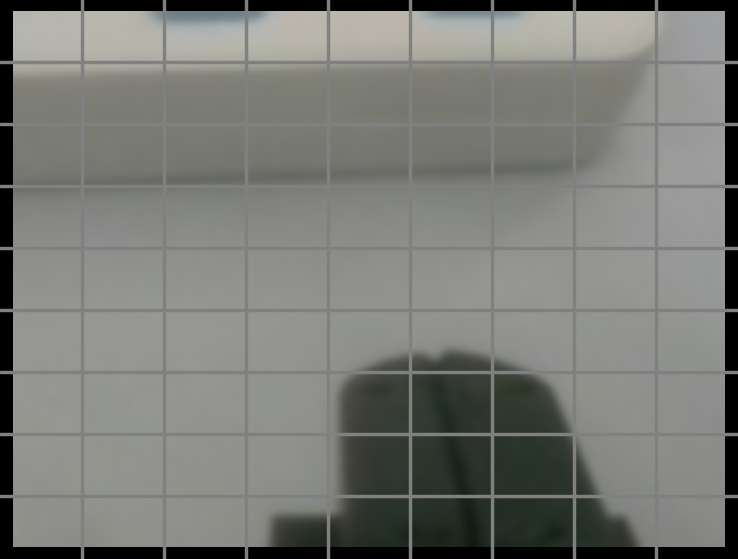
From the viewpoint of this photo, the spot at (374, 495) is 0.087 metres away.
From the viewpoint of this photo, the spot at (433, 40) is 0.190 metres away.
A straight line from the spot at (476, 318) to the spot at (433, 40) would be 0.046 metres long.
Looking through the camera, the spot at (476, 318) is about 0.197 metres away.
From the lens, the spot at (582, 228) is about 0.210 metres away.
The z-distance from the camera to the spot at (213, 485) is 0.174 metres.
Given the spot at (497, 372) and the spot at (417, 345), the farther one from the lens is the spot at (417, 345).
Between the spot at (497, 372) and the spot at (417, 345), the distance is 0.078 metres.
